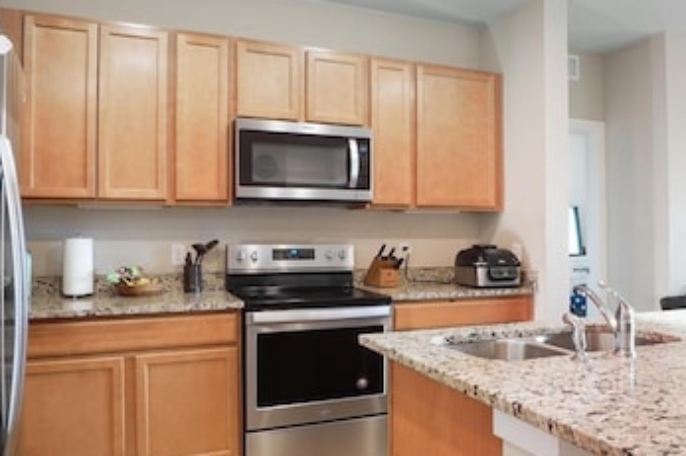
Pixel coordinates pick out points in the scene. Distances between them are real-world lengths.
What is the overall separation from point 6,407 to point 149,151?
71.5 inches

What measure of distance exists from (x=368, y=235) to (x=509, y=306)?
38.7 inches

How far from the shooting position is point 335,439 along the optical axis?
293 centimetres

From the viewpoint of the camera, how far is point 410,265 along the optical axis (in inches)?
152

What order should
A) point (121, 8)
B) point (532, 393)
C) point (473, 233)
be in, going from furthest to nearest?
point (473, 233) > point (121, 8) > point (532, 393)

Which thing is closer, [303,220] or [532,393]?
[532,393]

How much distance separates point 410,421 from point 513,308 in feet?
6.36

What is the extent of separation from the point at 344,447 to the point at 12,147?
6.53 feet

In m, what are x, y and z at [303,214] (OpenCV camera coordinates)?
(-0.22, -0.08, 3.63)

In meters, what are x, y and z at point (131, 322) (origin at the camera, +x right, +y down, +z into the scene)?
(-0.92, 0.43, 2.72)

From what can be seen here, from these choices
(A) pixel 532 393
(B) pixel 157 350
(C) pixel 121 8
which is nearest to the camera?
(A) pixel 532 393

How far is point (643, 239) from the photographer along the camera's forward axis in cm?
416

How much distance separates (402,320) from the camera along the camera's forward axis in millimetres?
3089

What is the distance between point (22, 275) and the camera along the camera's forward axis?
1.57 m

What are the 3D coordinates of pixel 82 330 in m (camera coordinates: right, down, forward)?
(-1.10, 0.45, 2.66)

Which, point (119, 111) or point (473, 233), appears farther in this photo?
point (473, 233)

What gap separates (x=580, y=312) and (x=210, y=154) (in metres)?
2.13

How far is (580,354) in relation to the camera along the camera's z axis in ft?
4.71

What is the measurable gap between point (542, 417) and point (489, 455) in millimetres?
352

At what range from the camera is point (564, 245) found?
11.1 feet

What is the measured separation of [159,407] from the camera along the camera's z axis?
9.03 ft

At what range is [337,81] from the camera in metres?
3.39

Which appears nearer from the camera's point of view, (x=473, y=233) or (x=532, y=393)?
(x=532, y=393)
